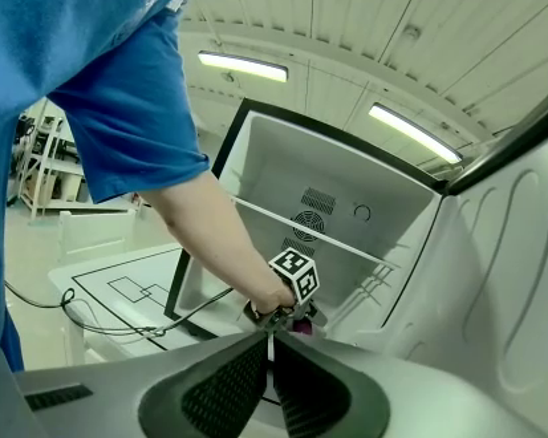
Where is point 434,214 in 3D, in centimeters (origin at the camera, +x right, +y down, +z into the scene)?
(27.1, -1.2, 28.7)

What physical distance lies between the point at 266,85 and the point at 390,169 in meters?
3.33

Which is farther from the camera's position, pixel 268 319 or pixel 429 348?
pixel 268 319

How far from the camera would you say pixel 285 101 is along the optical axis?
320.2 centimetres

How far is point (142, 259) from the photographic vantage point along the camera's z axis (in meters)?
0.57

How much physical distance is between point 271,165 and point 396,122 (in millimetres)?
2138

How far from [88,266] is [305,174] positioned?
2.026 ft

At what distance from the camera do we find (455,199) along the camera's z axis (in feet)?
0.75

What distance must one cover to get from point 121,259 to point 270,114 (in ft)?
1.87

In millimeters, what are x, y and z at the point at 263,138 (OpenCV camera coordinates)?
(-21, -162, 392)

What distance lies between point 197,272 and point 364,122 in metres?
3.28

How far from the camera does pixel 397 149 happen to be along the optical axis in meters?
3.03

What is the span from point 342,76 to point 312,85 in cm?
55.3

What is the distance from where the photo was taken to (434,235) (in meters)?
0.25

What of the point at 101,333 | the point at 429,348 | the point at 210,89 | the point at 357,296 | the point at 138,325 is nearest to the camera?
the point at 429,348

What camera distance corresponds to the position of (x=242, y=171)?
39.0 centimetres

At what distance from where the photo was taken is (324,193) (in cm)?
51.8

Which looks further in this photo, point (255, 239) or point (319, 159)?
point (255, 239)

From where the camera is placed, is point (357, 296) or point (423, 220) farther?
point (357, 296)

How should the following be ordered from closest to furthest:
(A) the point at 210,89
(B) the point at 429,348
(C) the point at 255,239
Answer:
1. (B) the point at 429,348
2. (C) the point at 255,239
3. (A) the point at 210,89

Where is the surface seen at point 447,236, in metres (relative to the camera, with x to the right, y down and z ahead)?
(0.229, 0.020, 0.215)

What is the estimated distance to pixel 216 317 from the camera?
37.5 cm

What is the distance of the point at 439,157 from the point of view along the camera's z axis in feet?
8.10
